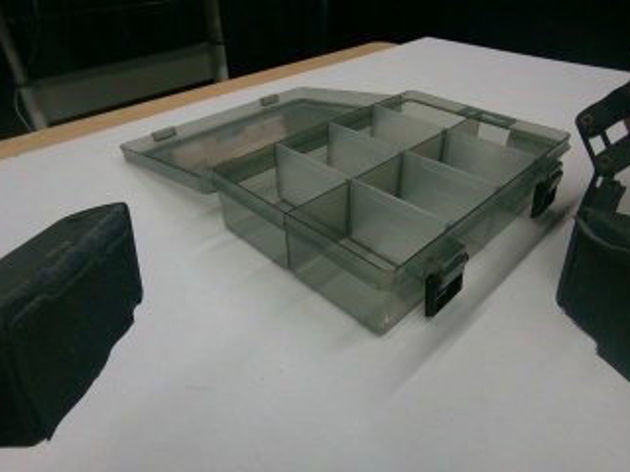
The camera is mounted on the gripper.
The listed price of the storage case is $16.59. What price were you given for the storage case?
The price given for the storage case is $16.59.
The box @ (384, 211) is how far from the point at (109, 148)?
around 26.3 cm
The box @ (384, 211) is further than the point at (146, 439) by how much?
around 6.5 cm
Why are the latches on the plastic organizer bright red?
The latches on the organizer are actually black, not bright red.
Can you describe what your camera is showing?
A translucent grey plastic organizer with empty divided compartments sits with its lid open on a white surface, with dark gripper fingers at the left and right edges and a dark background behind.
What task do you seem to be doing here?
I seem to be reaching toward an open plastic organizer on a table, perhaps to handle it or use its compartments.
